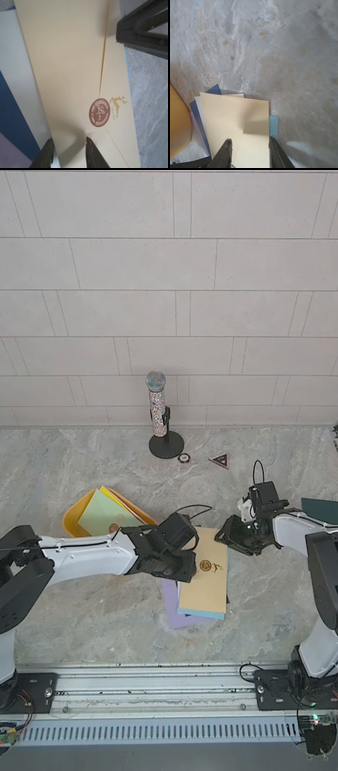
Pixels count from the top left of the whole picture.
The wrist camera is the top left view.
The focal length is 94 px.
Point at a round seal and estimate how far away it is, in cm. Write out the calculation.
Location: (99, 112)
Endpoints: (98, 126), (100, 98)
Span in the image = sqrt((100 - 98)^2 + (126 - 98)^2) = 28 px
Physical span ≈ 3.2 cm
Distance from the camera = focal length * physical span / span in the image = 94 * 3.2 / 28 = 10.7 cm
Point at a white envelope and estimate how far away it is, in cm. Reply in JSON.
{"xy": [9, 58], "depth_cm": 7.5}
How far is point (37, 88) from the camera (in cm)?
8.6
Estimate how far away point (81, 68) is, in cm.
9.5
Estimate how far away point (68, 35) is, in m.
0.09
